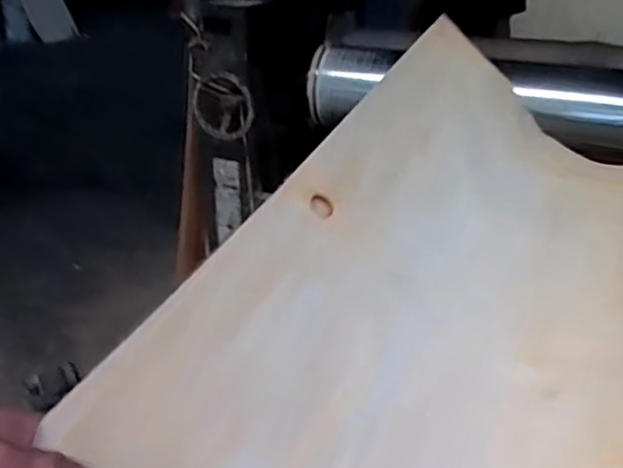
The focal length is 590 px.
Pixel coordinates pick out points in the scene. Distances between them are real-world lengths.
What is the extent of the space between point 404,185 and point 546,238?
264mm

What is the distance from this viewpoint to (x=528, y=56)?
1478 mm

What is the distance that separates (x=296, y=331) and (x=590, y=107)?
1.059m

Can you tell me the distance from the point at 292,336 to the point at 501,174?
23.24 inches

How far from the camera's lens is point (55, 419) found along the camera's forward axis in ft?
1.328

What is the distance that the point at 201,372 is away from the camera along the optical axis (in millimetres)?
493

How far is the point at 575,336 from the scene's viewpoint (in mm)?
760

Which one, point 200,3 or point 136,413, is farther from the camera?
point 200,3

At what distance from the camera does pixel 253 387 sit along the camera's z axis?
50.5cm

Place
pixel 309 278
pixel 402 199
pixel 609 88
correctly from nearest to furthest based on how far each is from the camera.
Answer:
pixel 309 278, pixel 402 199, pixel 609 88

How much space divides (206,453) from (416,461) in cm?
23.2

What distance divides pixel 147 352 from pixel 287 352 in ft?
0.436

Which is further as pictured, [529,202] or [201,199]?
[201,199]

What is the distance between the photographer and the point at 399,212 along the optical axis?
794mm

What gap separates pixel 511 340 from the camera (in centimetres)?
74.5

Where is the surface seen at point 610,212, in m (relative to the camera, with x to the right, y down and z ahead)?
(0.504, -0.034, 1.000)

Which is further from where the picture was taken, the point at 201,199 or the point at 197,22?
the point at 201,199

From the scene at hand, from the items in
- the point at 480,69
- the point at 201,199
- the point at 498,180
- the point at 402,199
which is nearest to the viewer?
the point at 402,199

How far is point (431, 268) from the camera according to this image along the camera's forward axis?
0.770 metres

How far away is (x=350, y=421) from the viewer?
55.0 cm

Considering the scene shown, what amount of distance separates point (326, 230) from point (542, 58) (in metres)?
1.038

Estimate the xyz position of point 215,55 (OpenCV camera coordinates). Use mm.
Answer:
(-228, -421, 1461)

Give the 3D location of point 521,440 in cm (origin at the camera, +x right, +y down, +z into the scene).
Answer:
(23.2, 22.7, 63.0)
